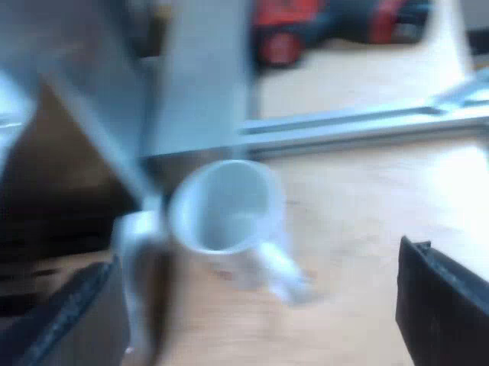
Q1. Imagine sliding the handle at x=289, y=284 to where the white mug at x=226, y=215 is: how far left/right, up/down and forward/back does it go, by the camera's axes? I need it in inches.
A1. left: 1.9 in, up: 1.8 in, forward: 2.7 in

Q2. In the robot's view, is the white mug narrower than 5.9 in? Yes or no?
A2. yes

